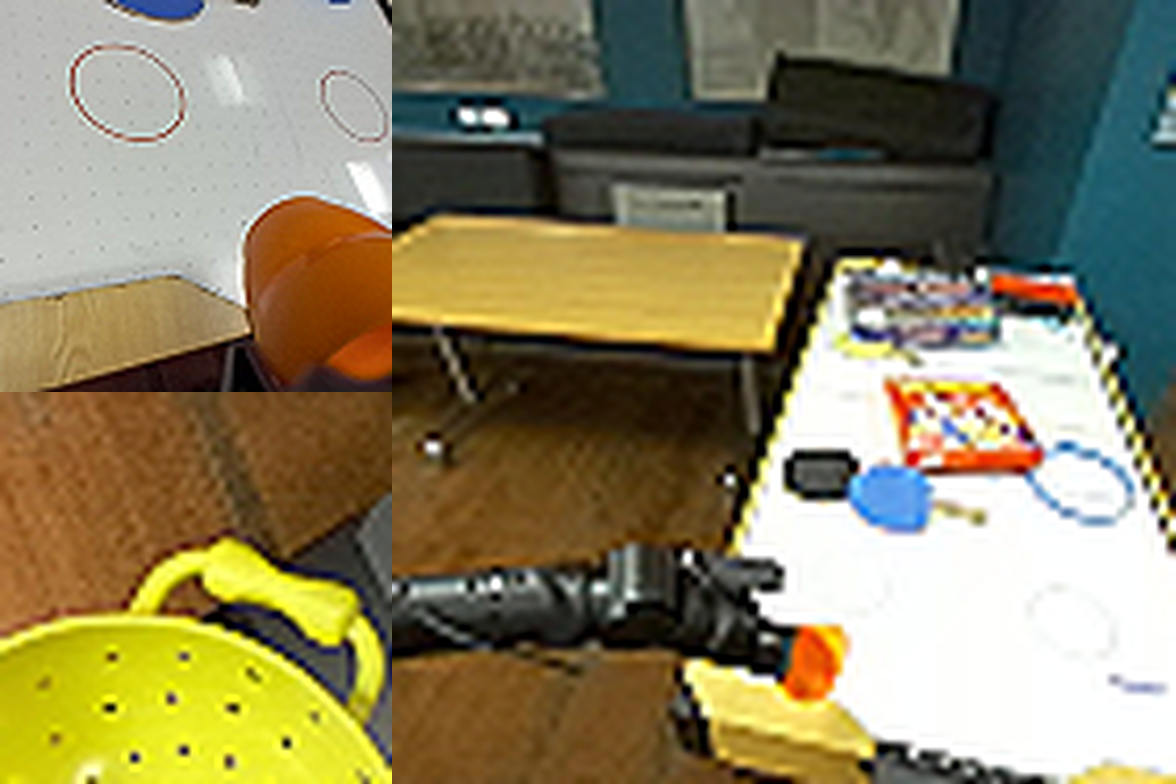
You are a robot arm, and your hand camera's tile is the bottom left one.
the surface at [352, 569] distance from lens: 55.2 centimetres.
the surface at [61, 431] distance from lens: 106.6 centimetres.
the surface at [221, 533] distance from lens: 91.3 centimetres.
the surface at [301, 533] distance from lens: 83.4 centimetres.
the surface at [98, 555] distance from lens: 106.4 centimetres.
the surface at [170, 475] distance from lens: 95.1 centimetres.
